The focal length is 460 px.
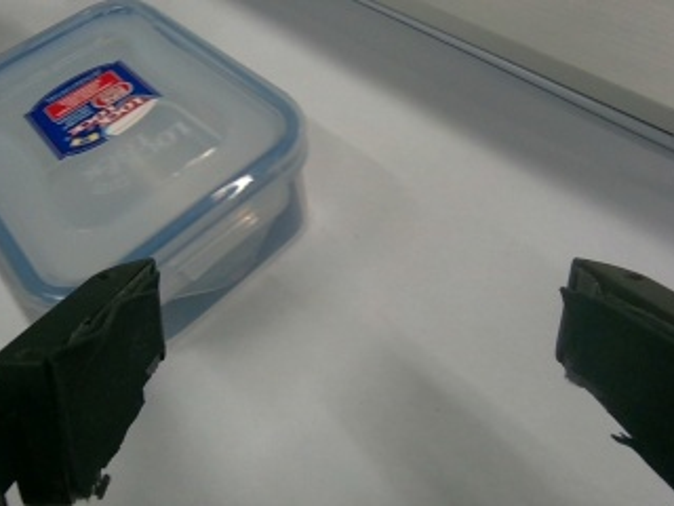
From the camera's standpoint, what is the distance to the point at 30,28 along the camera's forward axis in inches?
10.55

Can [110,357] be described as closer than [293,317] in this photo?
Yes

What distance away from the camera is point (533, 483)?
125 mm

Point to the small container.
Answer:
[110,159]

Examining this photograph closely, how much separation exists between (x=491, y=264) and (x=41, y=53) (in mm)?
181

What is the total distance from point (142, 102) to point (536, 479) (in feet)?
0.538

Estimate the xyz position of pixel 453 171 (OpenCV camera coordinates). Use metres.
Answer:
(0.046, -0.032, 0.184)

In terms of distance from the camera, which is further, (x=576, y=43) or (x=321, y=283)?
(x=576, y=43)

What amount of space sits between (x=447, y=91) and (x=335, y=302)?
11.5 cm

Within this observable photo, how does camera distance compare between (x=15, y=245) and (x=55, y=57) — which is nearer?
(x=15, y=245)

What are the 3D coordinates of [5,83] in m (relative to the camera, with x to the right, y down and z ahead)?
(-0.119, -0.061, 0.157)

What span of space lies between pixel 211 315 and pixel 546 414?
0.361 feet

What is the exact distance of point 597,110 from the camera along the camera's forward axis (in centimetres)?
19.0

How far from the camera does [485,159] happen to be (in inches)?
7.31

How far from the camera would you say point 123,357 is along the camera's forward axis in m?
0.073

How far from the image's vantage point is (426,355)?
14.5 centimetres

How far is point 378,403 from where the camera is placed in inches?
5.45

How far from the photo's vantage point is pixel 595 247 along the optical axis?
16.1 centimetres
